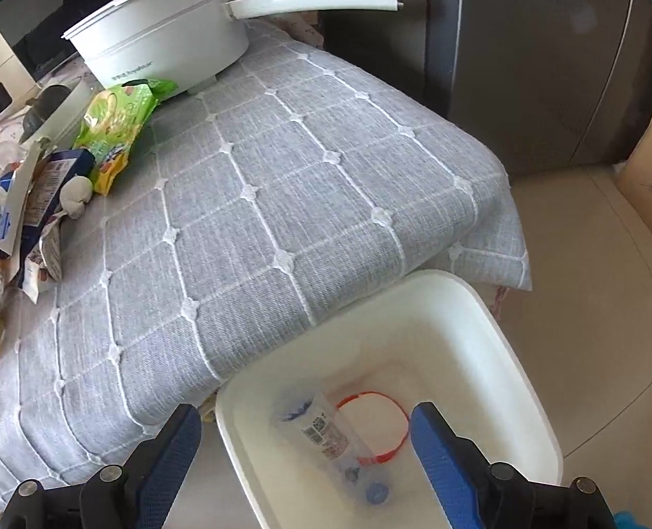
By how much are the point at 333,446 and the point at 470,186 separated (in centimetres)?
26.4

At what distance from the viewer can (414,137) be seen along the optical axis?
25.0 centimetres

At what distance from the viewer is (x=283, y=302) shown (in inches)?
7.60

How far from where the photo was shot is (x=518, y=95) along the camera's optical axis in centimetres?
39.6

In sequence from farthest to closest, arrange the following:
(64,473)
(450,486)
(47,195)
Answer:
(47,195)
(64,473)
(450,486)

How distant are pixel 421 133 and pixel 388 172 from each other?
2.31 inches

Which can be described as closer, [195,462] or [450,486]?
[450,486]

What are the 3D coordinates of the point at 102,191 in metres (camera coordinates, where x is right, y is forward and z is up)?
(-0.225, 0.269, 0.086)

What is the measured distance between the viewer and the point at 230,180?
0.25 metres

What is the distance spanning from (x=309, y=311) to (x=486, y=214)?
0.502 ft

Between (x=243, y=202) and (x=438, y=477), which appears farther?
(x=243, y=202)

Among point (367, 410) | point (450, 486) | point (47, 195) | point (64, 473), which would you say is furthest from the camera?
point (367, 410)

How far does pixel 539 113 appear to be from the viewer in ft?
1.43

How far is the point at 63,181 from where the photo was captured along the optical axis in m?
0.27

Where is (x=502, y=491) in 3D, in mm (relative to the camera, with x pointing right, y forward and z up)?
(46, 56, -53)

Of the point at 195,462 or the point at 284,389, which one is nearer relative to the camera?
the point at 284,389

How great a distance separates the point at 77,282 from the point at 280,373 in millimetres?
207

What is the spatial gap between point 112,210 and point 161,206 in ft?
0.23

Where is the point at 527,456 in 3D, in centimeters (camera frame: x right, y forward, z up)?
(17.7, 19.9, -15.2)

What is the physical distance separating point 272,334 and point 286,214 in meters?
0.09

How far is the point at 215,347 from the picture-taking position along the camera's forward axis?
184 millimetres

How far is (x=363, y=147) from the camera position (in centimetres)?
25.1

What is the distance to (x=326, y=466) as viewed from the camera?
335 millimetres
